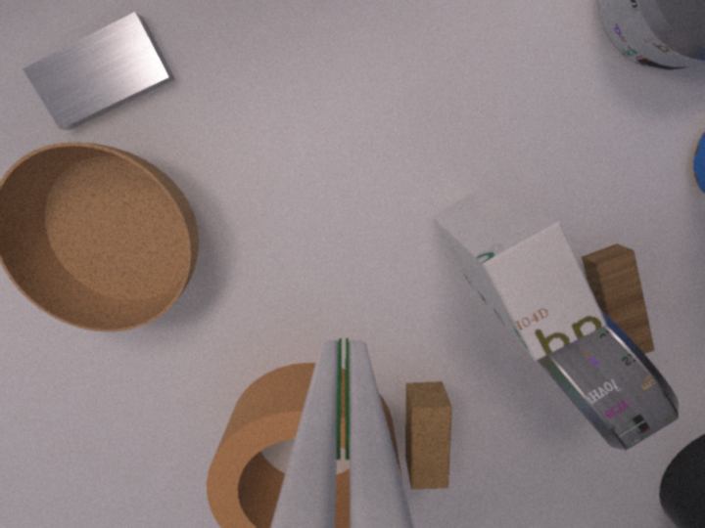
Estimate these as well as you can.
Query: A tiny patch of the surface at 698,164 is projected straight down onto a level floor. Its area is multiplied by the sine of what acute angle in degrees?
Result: 0
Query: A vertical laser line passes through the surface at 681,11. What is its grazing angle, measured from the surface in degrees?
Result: 90
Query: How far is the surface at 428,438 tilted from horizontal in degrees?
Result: 0
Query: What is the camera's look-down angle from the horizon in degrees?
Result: 73
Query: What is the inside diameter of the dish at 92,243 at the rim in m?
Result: 0.092
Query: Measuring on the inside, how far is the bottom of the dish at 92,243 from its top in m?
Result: 0.027
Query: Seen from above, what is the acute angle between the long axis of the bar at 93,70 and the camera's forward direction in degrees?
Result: 70
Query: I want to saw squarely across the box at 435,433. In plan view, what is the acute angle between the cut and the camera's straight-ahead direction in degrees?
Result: 88
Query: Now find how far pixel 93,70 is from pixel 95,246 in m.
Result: 0.091
